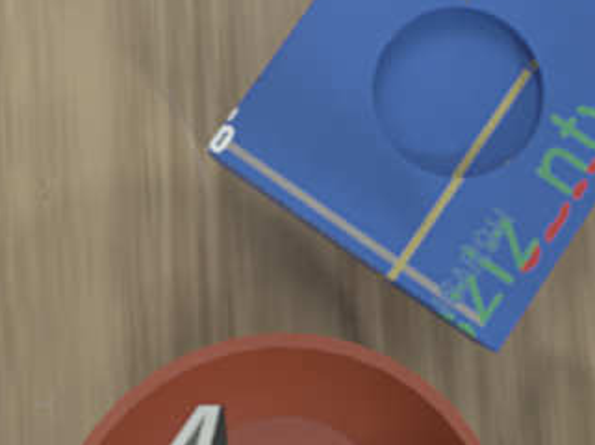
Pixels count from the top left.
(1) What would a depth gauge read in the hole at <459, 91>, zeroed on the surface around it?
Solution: roughly 0.6 cm
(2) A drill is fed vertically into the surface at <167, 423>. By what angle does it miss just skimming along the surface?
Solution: roughly 37°
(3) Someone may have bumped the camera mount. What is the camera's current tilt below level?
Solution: roughly 88°
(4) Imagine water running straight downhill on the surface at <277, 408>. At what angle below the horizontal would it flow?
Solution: roughly 36°
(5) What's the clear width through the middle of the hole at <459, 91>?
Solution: roughly 4.1 cm
